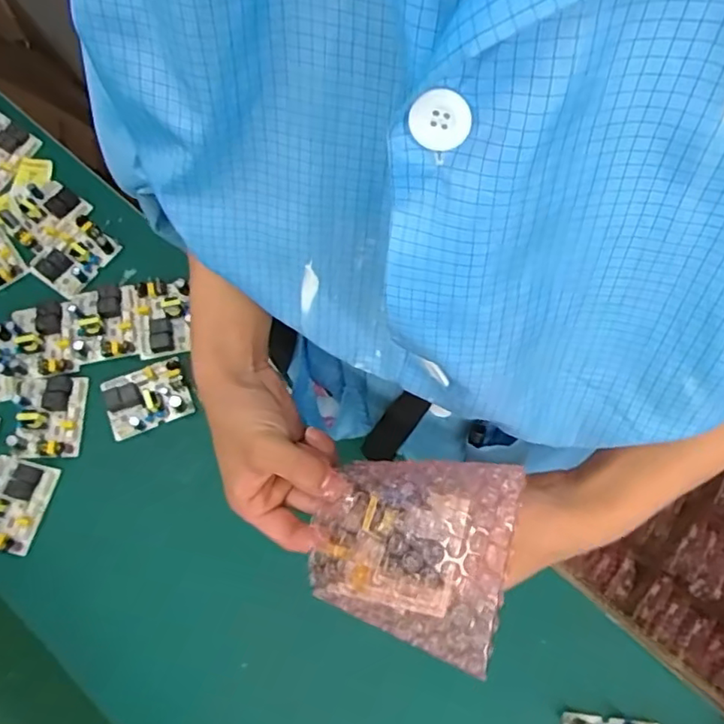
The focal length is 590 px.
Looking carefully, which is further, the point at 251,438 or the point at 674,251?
the point at 251,438

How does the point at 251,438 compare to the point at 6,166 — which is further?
the point at 6,166

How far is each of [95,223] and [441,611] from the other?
1.890 ft

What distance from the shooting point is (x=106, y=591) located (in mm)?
553

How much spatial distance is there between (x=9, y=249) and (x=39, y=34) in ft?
4.734

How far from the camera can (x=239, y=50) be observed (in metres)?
0.219

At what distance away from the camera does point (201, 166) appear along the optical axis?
10.21 inches

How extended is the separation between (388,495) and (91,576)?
374mm

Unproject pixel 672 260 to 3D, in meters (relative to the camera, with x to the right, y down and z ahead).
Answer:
(0.120, -0.039, 0.228)

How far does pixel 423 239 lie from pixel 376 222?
0.212 ft

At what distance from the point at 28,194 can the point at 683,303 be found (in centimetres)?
69.4

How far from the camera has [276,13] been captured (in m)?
0.216

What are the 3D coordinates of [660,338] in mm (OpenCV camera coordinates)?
(130, -10, 257)

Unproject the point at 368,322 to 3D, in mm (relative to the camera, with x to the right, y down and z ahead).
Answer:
(4, -22, 326)

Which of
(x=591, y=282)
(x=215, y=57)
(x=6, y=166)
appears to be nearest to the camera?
(x=215, y=57)

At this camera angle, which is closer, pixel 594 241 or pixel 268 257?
pixel 594 241

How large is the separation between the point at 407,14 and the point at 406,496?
229 millimetres

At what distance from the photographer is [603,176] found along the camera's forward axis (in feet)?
0.673

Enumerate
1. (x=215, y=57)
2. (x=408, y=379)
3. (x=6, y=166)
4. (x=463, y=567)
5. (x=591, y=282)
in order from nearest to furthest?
1. (x=215, y=57)
2. (x=591, y=282)
3. (x=463, y=567)
4. (x=408, y=379)
5. (x=6, y=166)

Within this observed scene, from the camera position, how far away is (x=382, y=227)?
0.918 ft

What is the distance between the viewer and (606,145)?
0.197 metres

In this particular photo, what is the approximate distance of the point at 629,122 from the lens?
191mm

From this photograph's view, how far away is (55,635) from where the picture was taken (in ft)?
1.728
